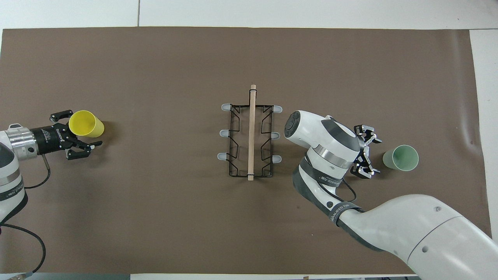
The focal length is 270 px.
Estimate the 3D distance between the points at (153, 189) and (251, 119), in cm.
40.2
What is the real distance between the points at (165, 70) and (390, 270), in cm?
95.1
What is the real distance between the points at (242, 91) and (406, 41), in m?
0.576
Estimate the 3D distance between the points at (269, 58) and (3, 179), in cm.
77.0
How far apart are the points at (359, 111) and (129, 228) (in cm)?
81.7
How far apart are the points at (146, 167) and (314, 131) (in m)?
0.548
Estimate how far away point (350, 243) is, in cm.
82.0
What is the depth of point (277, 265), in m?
0.813
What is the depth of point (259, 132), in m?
0.865
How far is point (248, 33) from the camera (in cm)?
89.6
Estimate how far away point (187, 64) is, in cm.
88.6
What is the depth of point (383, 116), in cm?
87.2
